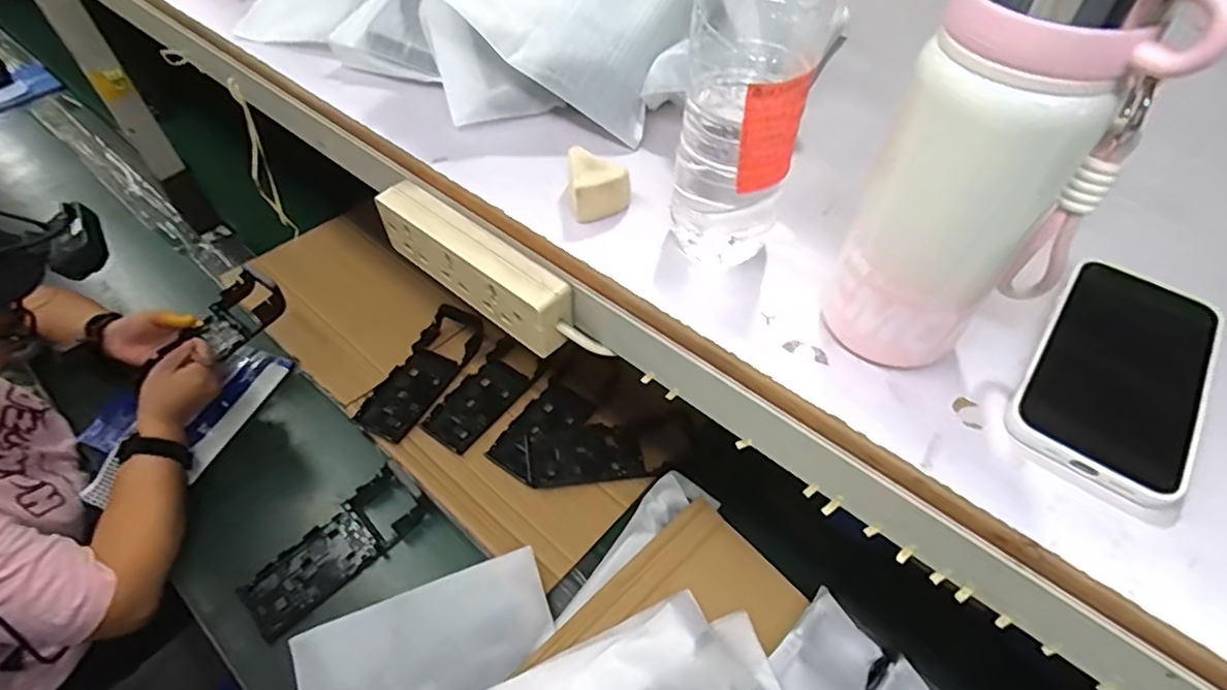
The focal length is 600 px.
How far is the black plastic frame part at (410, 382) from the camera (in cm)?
85.3
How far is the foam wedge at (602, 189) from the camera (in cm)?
39.5
